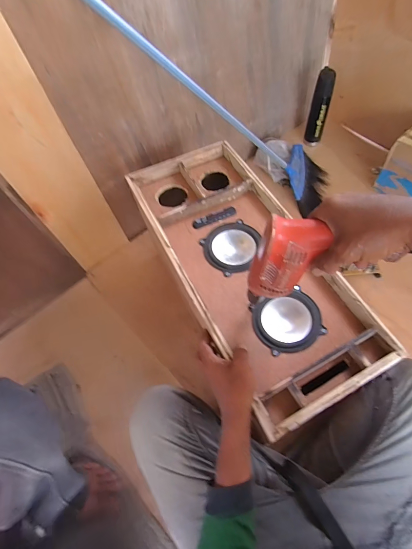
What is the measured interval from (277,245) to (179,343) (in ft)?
1.822

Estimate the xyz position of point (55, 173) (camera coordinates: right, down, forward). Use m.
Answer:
(-0.337, -0.227, 0.747)

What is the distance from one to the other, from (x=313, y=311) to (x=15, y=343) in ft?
2.575

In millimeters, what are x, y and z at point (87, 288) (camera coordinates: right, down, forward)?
(-347, 48, 946)

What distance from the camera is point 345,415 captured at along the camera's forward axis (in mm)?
578

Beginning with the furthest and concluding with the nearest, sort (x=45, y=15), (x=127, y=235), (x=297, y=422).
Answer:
1. (x=127, y=235)
2. (x=45, y=15)
3. (x=297, y=422)

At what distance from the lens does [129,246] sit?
1.001 meters

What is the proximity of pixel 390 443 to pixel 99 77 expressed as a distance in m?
0.947

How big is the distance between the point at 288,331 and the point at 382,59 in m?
1.003

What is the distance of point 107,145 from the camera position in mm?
803

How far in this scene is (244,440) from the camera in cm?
42.4

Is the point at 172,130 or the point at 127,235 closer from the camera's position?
the point at 172,130

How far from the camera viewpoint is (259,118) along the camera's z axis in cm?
105.5

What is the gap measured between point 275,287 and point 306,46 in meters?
0.998

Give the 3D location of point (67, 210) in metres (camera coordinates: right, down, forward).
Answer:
(-0.349, -0.161, 0.830)

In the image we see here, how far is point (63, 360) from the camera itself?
841 millimetres

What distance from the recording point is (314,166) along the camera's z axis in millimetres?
1133

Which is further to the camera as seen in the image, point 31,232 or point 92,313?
point 31,232

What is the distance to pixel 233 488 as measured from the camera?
1.319ft

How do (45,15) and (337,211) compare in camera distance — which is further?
(45,15)

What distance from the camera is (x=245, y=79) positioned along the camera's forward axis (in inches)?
36.46

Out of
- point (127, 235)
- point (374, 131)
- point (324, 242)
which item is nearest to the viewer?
point (324, 242)

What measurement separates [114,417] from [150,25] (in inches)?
35.16
